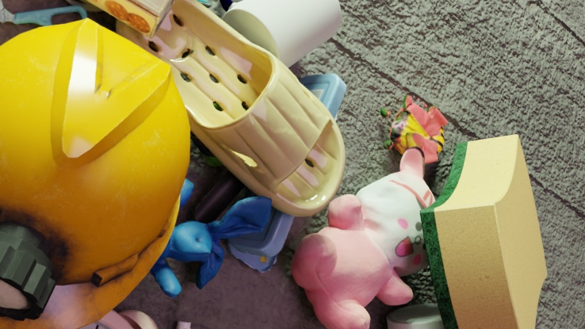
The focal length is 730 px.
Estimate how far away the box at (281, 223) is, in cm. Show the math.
Edges: (332, 73), (245, 265)
Real span ≈ 21.7 cm
Apparent span = √((332 − 245)² + (265 − 73)²) = 211 px
Depth = focal length × real span / apparent span = 730 × 21.7 / 211 = 75.1 cm
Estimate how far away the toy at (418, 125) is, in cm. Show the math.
Edges: (380, 114), (444, 138)
Real span ≈ 8.2 cm
Apparent span = √((444 − 380)² + (138 − 114)²) = 68 px
Depth = focal length × real span / apparent span = 730 × 8.2 / 68 = 88.0 cm
